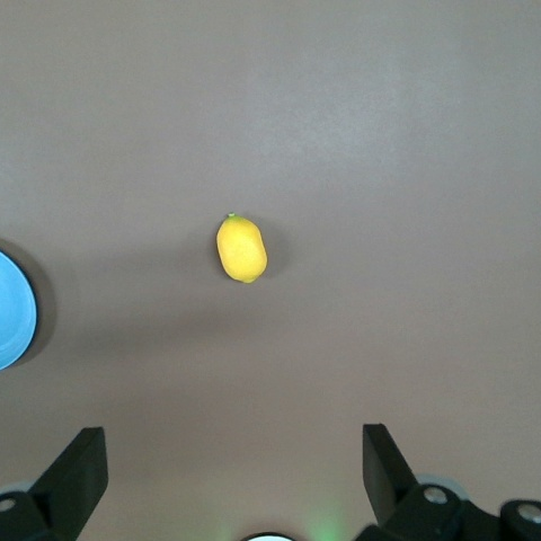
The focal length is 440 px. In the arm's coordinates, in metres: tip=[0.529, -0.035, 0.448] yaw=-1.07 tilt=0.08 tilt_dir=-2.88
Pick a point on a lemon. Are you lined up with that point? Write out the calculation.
Lemon: pixel (240, 245)
Where the gripper would land: (258, 258)
Offset right in the picture: about -0.022 m
Offset up in the picture: about 0.016 m
Picture right, in the arm's axes = (cos(yaw), sin(yaw)) = (cos(-1.07), sin(-1.07)) = (0.480, -0.877)
Picture up, in the arm's axes = (-sin(yaw), cos(yaw)) = (0.877, 0.480)
Move = offset right * picture right + offset up * picture up = -0.022 * (0.480, -0.877) + 0.016 * (0.877, 0.480) = (0.003, 0.027) m
Goal = tip + move = (0.529, -0.035) + (0.003, 0.027) = (0.532, -0.008) m
Distance to move = sqrt(0.003^2 + 0.027^2) = 0.027 m
Lined up (within 0.02 m)? 0.027 >= 0.02, so no
